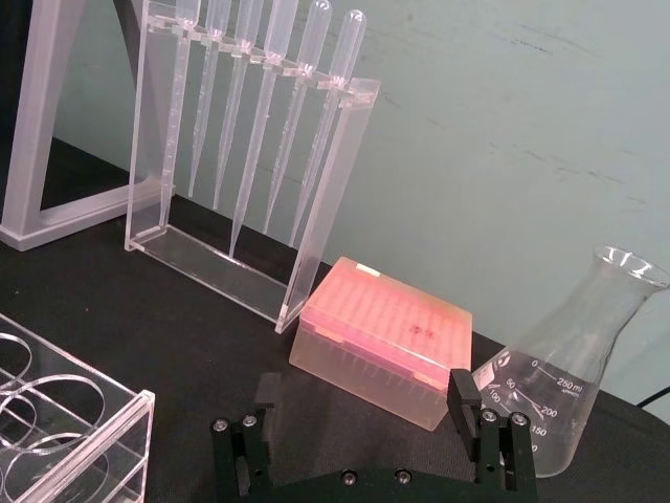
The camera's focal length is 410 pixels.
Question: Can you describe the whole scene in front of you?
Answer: I'm looking at a black work surface against a pale grey-green wall. A clear rack of plastic droppers stands at the back, with a pink-lidded box and a conical glass flask to its right. Part of a clear holder with round holes is at the lower left, and my black gripper reaches in from the bottom.

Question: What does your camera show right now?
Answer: It shows lab equipment on a dark surface, including pipettes hanging in a clear rack, a pink-lidded box and a glass flask, with a black gripper at the bottom edge.

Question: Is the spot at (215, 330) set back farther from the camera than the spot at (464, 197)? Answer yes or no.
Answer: no

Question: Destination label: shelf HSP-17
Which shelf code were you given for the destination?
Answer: The destination is shelf HSP-17.

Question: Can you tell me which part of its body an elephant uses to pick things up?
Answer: An elephant uses its trunk to pick things up.

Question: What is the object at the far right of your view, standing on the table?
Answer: A conical glass flask

